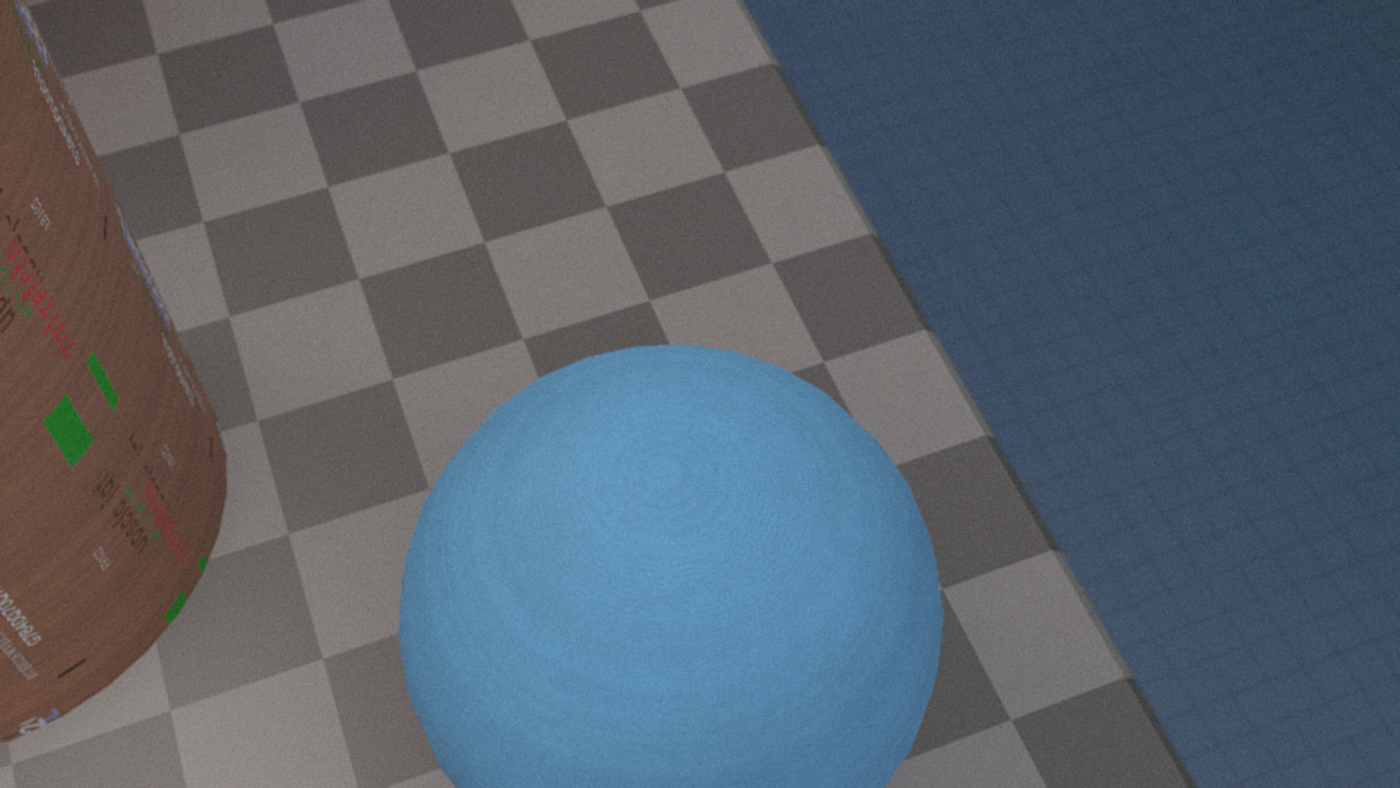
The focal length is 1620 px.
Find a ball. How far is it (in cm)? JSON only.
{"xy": [670, 586], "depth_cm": 16.9}
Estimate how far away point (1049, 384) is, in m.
1.049
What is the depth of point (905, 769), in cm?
22.5
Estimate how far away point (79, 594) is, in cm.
20.9
